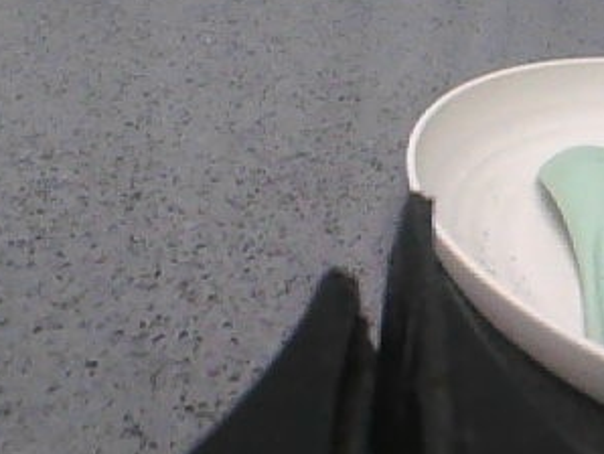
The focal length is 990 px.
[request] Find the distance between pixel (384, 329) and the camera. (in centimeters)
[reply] Roughly 12.1 centimeters.
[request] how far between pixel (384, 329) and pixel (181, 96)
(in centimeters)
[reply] Roughly 29.9 centimeters in a straight line.
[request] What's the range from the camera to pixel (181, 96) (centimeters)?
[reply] Around 40.7 centimeters.
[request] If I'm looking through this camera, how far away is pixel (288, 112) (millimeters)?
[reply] Approximately 399 millimeters.
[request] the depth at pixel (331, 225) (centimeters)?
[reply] Close to 32.2 centimeters.
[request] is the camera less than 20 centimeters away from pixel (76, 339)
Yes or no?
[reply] no
